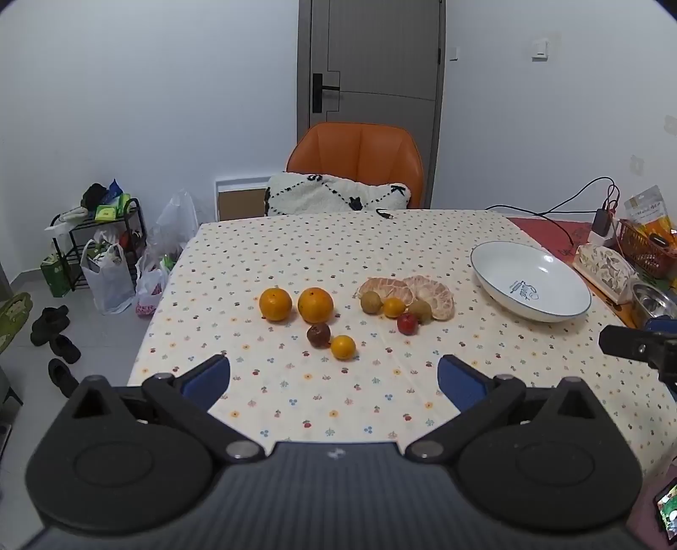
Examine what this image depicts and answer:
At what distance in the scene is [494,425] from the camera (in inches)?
2.73

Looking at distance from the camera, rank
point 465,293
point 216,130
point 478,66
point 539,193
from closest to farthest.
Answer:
point 465,293
point 539,193
point 478,66
point 216,130

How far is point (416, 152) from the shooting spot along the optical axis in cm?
96.4

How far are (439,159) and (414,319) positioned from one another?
175.1cm

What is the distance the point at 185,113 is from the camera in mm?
1415

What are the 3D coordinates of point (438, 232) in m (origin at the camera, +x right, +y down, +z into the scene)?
(0.199, -0.098, 0.588)

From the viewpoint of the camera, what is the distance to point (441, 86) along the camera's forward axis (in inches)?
61.88

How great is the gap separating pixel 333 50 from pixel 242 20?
1.770 feet

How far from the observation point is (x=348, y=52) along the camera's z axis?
4.590ft

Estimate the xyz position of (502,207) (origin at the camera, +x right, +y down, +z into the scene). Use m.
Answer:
(0.776, -0.350, 1.290)

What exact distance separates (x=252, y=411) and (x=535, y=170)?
4.350 feet

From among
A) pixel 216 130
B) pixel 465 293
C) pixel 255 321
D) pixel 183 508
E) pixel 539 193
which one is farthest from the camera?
pixel 216 130

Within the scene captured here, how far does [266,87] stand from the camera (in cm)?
144.6

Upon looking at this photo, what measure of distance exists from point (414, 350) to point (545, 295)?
256mm

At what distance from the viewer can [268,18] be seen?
3.996ft

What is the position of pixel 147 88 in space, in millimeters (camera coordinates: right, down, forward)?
(-1052, -1082, 1269)

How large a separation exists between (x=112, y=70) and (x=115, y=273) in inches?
46.78

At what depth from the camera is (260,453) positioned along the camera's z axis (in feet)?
0.20

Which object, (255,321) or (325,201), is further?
(325,201)

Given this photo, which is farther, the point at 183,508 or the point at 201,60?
the point at 201,60

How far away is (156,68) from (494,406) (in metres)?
1.96

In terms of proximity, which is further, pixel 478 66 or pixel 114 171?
pixel 114 171

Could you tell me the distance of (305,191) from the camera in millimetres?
960
